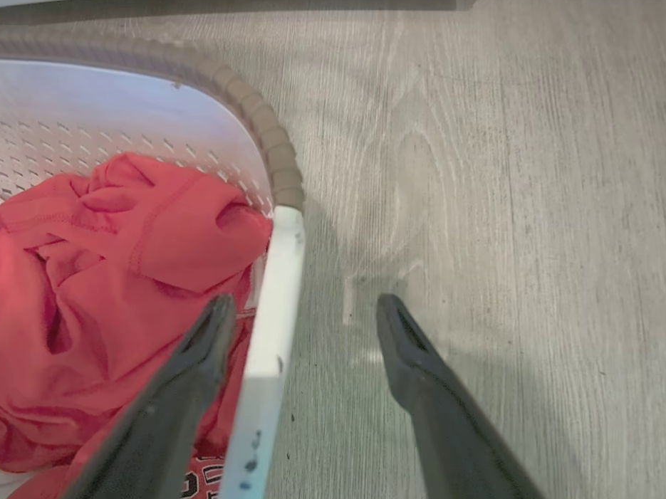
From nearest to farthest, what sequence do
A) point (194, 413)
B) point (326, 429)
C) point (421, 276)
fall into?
point (194, 413) → point (326, 429) → point (421, 276)

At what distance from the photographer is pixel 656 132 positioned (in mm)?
282

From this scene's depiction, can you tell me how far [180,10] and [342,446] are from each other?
398mm

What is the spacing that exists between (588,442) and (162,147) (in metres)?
0.309

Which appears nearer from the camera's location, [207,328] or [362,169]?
[207,328]

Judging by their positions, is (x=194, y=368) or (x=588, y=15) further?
(x=588, y=15)

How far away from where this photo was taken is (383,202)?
273mm

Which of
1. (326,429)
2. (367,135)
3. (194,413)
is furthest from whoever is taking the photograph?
(367,135)

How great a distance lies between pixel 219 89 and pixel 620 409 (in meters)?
0.299

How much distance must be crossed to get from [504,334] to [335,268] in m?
0.123

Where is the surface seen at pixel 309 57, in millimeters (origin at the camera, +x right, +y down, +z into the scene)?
(-21, -168, 304)

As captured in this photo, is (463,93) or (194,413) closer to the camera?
(194,413)

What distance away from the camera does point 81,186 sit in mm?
201

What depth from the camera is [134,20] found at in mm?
317

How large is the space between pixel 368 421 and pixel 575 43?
34.5 centimetres

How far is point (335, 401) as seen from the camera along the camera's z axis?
240 mm

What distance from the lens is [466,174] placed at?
0.277m

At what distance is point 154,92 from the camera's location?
0.446 ft

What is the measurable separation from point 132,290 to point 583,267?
29.4 centimetres

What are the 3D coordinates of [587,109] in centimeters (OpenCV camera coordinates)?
(19.9, -11.0, 28.8)

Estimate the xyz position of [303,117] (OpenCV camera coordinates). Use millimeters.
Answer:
(-25, -110, 290)

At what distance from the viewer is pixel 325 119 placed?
0.951ft

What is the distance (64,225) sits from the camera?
0.596 feet
